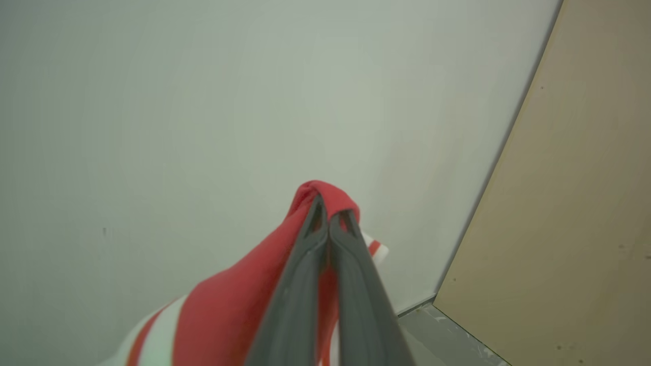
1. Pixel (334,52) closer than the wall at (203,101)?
no
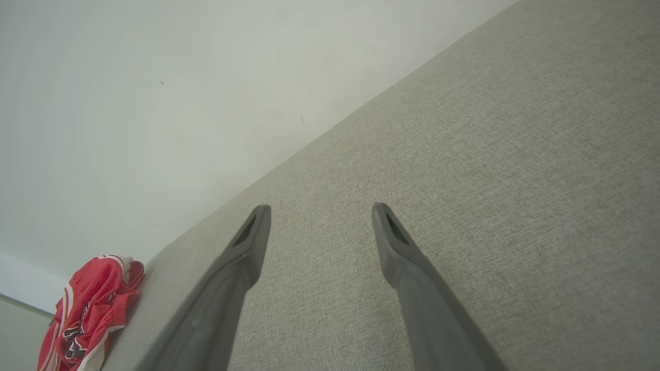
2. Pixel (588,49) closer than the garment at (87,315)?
yes
